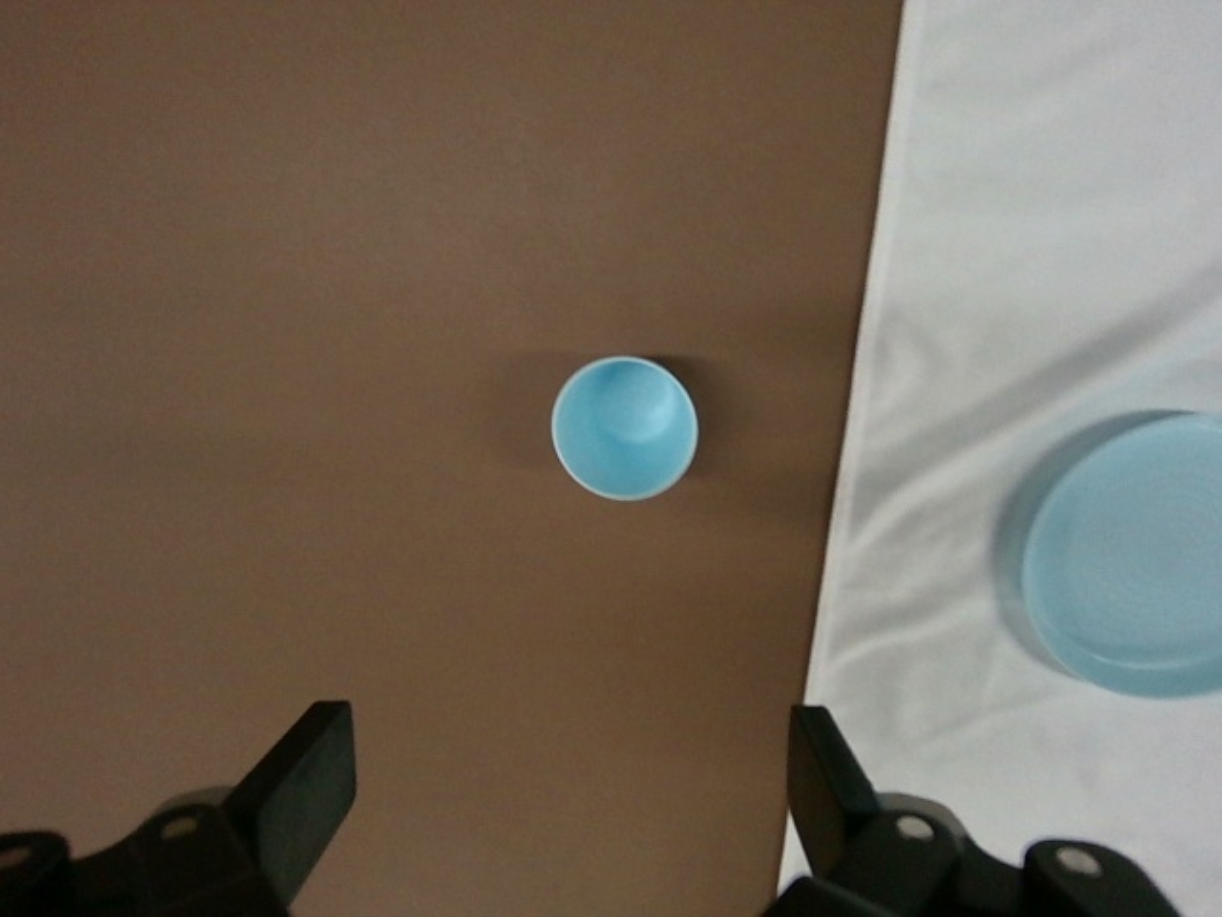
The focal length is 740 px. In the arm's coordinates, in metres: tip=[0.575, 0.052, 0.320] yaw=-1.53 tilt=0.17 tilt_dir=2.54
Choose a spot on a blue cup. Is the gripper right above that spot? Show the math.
Blue cup: pixel (627, 428)
Going straight down, the gripper lands at: (649, 466)
Error right in the picture ≈ -0.014 m
Error up in the picture ≈ 0.018 m
Picture right, in the arm's axes = (cos(yaw), sin(yaw)) = (cos(-1.53), sin(-1.53)) = (0.041, -0.999)
Picture up, in the arm's axes = (-sin(yaw), cos(yaw)) = (0.999, 0.041)
Move = error right × picture right + error up × picture up = -0.014 × (0.041, -0.999) + 0.018 × (0.999, 0.041) = (0.017, 0.015) m
Target = tip + move = (0.575, 0.052) + (0.017, 0.015) = (0.592, 0.067) m
Length of the move = √(0.017² + 0.015²) = 0.023 m
Lined up (within 0.02 m)? 0.023 ≥ 0.02, so no
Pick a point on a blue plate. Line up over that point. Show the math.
Blue plate: pixel (1131, 556)
Going straight down, the gripper lands at: (649, 466)
Error right in the picture ≈ 0.299 m
Error up in the picture ≈ -0.065 m
Picture right, in the arm's axes = (cos(yaw), sin(yaw)) = (cos(-1.53), sin(-1.53)) = (0.041, -0.999)
Picture up, in the arm's axes = (-sin(yaw), cos(yaw)) = (0.999, 0.041)
Move = error right × picture right + error up × picture up = 0.299 × (0.041, -0.999) + (-0.065) × (0.999, 0.041) = (-0.053, -0.301) m
Target = tip + move = (0.575, 0.052) + (-0.053, -0.301) = (0.522, -0.249) m
Length of the move = √((-0.053)² + (-0.301)²) = 0.306 m
Lined up before moving (within 0.02 m)? 0.306 ≥ 0.02, so no
